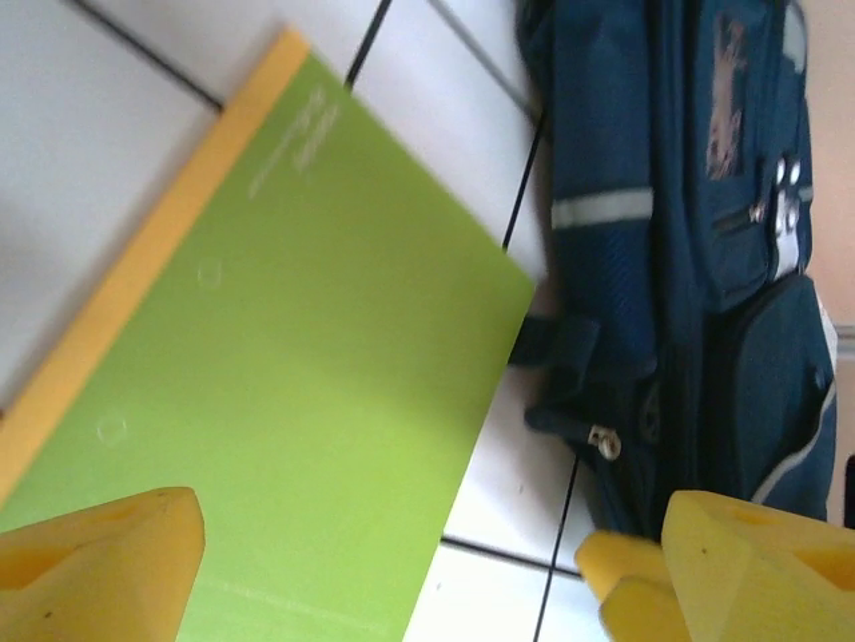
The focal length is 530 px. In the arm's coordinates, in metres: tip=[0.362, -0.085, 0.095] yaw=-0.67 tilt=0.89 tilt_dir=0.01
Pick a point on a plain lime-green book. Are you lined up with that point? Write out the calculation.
Plain lime-green book: at (294, 401)
Going straight down, the gripper lands at: (229, 450)
Error right in the picture ≈ 0.020 m
Error up in the picture ≈ 0.013 m
Picture right, in the arm's axes = (cos(yaw), sin(yaw)) = (cos(-0.67), sin(-0.67)) = (0.784, -0.621)
Picture up, in the arm's axes = (-sin(yaw), cos(yaw)) = (0.621, 0.784)
Move = error right * picture right + error up * picture up = 0.020 * (0.784, -0.621) + 0.013 * (0.621, 0.784) = (0.024, -0.002) m
Goal = tip + move = (0.362, -0.085) + (0.024, -0.002) = (0.386, -0.087) m
Length of the move = sqrt(0.024^2 + (-0.002)^2) = 0.024 m
Lined up (within 0.02 m)? 0.024 >= 0.02, so no
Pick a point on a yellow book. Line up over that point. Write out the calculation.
Yellow book: at (134, 272)
Going straight down, the gripper lands at: (229, 450)
Error right in the picture ≈ -0.027 m
Error up in the picture ≈ 0.050 m
Picture right, in the arm's axes = (cos(yaw), sin(yaw)) = (cos(-0.67), sin(-0.67)) = (0.784, -0.621)
Picture up, in the arm's axes = (-sin(yaw), cos(yaw)) = (0.621, 0.784)
Move = error right * picture right + error up * picture up = -0.027 * (0.784, -0.621) + 0.050 * (0.621, 0.784) = (0.010, 0.056) m
Goal = tip + move = (0.362, -0.085) + (0.010, 0.056) = (0.372, -0.029) m
Length of the move = sqrt(0.010^2 + 0.056^2) = 0.057 m
Lined up to begin with (within 0.02 m)? 0.057 >= 0.02, so no
